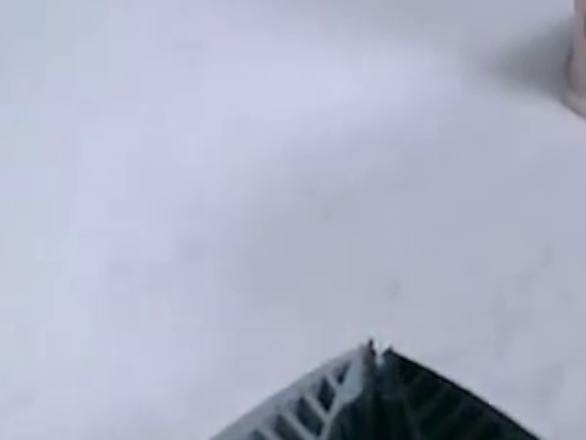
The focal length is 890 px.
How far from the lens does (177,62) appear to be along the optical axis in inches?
12.29

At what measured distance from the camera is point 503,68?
0.907ft

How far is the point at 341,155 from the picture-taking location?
0.880 feet

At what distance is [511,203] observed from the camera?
0.795 feet

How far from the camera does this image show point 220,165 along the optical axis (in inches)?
10.88

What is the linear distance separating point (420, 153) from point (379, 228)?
0.098 ft

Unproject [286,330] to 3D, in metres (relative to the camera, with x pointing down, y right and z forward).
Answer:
(0.028, -0.002, 0.234)

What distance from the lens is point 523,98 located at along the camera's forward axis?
0.266 metres

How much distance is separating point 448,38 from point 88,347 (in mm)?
147

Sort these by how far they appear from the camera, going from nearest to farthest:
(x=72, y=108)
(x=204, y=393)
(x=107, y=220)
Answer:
(x=204, y=393), (x=107, y=220), (x=72, y=108)

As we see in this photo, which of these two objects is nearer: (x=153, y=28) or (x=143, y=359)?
(x=143, y=359)

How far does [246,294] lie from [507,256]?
0.231ft

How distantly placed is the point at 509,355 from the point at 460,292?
0.074 ft

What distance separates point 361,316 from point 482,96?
8.5cm

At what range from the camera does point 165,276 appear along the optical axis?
0.832 ft

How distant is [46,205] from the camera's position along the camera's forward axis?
0.282 meters

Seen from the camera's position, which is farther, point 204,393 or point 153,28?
point 153,28

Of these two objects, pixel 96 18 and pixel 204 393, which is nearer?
pixel 204 393

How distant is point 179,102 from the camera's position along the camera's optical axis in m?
0.299

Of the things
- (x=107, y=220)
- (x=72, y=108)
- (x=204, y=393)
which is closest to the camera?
(x=204, y=393)

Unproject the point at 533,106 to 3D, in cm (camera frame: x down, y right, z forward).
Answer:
(-3.5, 7.2, 26.3)

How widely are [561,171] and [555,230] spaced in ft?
0.071

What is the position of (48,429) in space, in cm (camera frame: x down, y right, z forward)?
(5.1, -5.9, 23.1)
